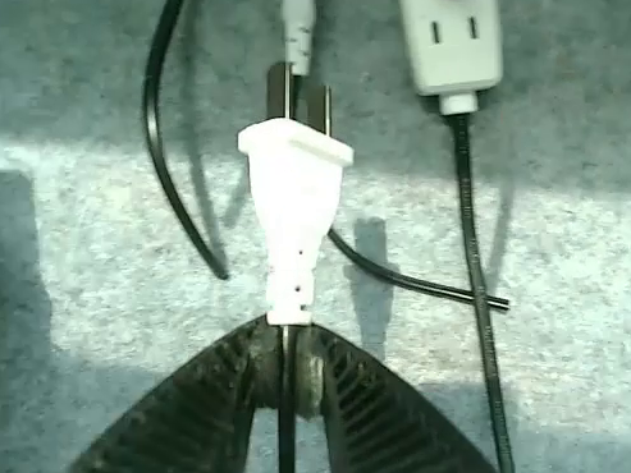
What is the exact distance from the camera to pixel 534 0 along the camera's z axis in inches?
7.83

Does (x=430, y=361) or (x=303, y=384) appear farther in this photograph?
(x=430, y=361)

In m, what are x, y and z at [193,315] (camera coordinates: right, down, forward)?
(-0.046, 0.030, 0.222)

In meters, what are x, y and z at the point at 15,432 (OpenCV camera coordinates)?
(-0.118, 0.078, 0.233)

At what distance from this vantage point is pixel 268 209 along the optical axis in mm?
127

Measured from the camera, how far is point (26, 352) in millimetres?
227

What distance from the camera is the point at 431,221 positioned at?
0.212 meters

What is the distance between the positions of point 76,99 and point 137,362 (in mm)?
101

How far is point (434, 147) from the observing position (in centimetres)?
20.8

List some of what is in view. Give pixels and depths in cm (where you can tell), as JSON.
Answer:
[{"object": "white two-prong plug", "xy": [293, 210], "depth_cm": 12.5}, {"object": "white outlet socket", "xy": [451, 18], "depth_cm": 18.4}, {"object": "black cord", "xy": [287, 446]}]

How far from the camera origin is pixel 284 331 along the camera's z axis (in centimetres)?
12.8

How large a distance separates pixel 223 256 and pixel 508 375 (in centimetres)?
11.8

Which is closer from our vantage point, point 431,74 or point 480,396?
point 431,74

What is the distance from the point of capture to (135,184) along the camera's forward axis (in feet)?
0.707

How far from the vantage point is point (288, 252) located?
12.7 cm

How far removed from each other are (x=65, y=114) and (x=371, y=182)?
114 mm

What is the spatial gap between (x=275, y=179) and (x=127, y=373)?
0.451 ft

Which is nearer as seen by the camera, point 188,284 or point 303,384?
point 303,384
